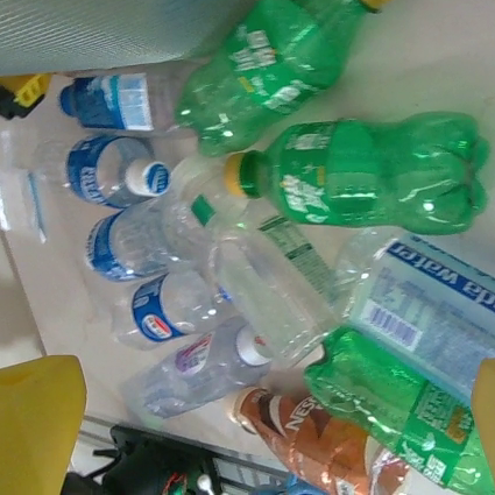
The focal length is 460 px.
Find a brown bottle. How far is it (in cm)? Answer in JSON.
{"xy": [309, 444], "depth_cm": 31.0}
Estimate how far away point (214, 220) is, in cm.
31.7
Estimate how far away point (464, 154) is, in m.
0.212
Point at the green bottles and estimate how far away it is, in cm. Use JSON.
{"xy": [381, 174], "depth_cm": 22.5}
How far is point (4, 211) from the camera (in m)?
0.644
